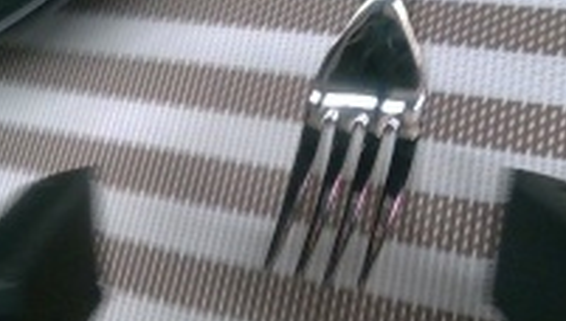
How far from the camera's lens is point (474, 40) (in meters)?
0.14

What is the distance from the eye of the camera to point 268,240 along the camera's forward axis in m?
0.13

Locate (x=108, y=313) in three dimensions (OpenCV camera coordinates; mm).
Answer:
(-39, 34, 132)

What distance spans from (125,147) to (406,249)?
6.9 centimetres

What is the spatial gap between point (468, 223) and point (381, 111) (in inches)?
1.16

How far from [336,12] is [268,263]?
0.06 m

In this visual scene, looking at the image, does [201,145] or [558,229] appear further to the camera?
[201,145]

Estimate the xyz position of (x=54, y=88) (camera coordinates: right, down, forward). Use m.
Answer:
(-0.059, -0.019, 0.155)

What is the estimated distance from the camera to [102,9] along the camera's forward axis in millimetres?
161

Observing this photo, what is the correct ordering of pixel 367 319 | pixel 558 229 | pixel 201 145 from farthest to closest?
pixel 201 145 > pixel 367 319 > pixel 558 229

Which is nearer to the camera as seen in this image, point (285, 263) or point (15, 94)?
point (285, 263)

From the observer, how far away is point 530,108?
0.426 feet

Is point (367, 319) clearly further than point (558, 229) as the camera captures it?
Yes

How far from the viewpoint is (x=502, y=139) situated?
12.9 centimetres

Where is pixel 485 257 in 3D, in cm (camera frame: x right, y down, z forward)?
(3.9, 1.9, 12.1)

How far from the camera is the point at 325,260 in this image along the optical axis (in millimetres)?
127

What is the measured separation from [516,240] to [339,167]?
4.9 cm

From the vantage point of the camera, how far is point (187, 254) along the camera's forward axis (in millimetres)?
133

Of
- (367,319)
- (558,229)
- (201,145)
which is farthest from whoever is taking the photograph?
(201,145)

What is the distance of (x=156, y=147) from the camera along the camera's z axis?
144 mm

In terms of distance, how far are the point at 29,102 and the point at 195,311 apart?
72 mm

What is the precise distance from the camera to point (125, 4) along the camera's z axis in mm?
160

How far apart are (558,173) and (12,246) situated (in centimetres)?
10.2
